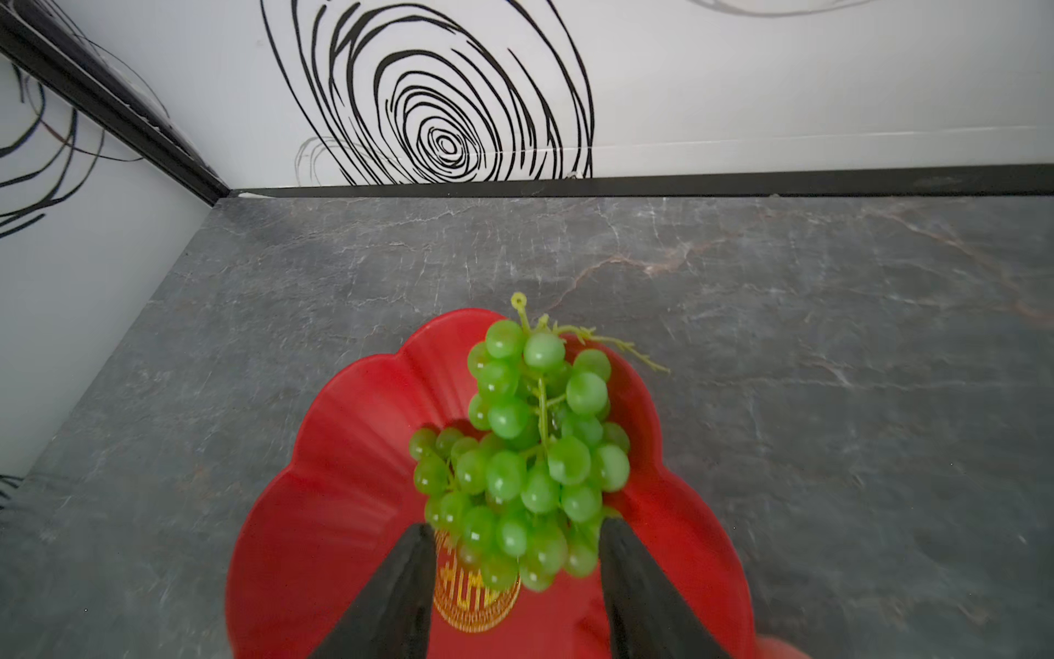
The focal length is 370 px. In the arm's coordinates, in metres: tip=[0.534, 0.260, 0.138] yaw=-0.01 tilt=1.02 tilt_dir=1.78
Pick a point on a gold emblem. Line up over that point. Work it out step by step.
Gold emblem: at (470, 605)
Spot straight below the gripper: (582, 547)
Offset right in the picture ≈ -0.072 m
Offset up in the picture ≈ -0.027 m
Picture right, in the arm's axes = (cos(yaw), sin(yaw)) = (cos(-0.01), sin(-0.01)) = (1.000, -0.010)
Picture up, in the arm's axes = (-sin(yaw), cos(yaw)) = (0.010, 1.000)
Move = offset right × picture right + offset up × picture up = -0.072 × (1.000, -0.010) + (-0.027) × (0.010, 1.000) = (-0.072, -0.026) m
Target = tip + move = (0.534, 0.260) + (-0.072, -0.026) = (0.462, 0.234) m
Length of the move = √((-0.072)² + (-0.026)²) = 0.077 m
Lined up before moving (within 0.02 m)? 0.077 ≥ 0.02, so no
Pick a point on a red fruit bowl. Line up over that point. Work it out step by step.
Red fruit bowl: at (342, 502)
Spot straight below the gripper: (582, 547)
Offset right in the picture ≈ -0.155 m
Offset up in the picture ≈ 0.022 m
Picture right, in the arm's axes = (cos(yaw), sin(yaw)) = (cos(-0.01), sin(-0.01)) = (1.000, -0.010)
Picture up, in the arm's axes = (-sin(yaw), cos(yaw)) = (0.010, 1.000)
Move = offset right × picture right + offset up × picture up = -0.155 × (1.000, -0.010) + 0.022 × (0.010, 1.000) = (-0.155, 0.024) m
Target = tip + move = (0.534, 0.260) + (-0.155, 0.024) = (0.379, 0.284) m
Length of the move = √((-0.155)² + 0.024²) = 0.157 m
Lined up before moving (within 0.02 m)? 0.157 ≥ 0.02, so no
